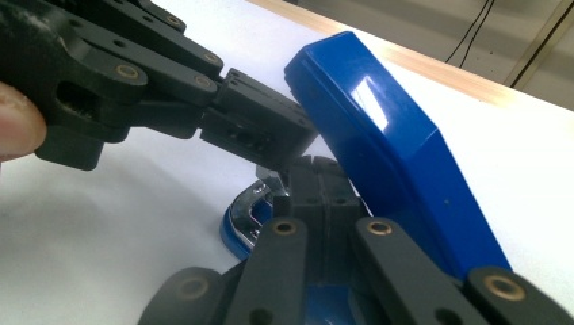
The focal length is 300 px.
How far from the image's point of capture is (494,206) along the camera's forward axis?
0.544ft

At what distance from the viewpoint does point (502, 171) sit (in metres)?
0.187

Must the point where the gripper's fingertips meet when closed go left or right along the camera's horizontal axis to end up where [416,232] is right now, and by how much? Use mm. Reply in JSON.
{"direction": "right", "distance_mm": 24}

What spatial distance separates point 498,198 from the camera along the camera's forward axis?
171 millimetres

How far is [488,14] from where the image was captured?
1.049 meters

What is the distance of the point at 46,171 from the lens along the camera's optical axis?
158mm

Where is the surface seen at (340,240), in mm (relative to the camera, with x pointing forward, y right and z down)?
(71, 13, 19)

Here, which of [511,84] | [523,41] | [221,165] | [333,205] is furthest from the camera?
[511,84]

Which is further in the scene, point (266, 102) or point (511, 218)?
point (511, 218)

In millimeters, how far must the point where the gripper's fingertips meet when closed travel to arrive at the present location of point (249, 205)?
35

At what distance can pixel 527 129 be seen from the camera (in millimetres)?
222

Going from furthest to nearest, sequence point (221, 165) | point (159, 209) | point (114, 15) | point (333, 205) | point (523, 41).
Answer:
point (523, 41) > point (221, 165) > point (159, 209) > point (114, 15) > point (333, 205)

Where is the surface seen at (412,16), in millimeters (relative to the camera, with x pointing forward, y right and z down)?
(1177, 506, -584)

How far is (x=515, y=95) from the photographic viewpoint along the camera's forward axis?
0.301 meters

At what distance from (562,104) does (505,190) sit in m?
1.267

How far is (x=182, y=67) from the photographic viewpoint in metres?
0.088

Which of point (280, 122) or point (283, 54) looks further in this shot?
point (283, 54)

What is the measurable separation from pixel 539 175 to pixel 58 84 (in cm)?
24.7

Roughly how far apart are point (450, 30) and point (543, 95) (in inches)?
16.42

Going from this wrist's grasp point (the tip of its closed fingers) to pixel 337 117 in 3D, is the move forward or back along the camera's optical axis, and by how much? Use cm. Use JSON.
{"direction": "back", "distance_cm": 3.6}

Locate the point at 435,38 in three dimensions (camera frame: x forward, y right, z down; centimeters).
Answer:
(116.4, 59.2, -49.1)

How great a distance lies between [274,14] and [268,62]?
115 millimetres

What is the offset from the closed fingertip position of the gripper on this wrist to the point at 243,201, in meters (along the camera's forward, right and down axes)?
(0.022, -0.029, 0.011)

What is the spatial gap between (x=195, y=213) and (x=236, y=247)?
1.26 inches

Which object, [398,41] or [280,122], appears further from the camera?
[398,41]

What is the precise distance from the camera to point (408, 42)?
123.4cm

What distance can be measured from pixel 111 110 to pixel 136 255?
3.20 inches
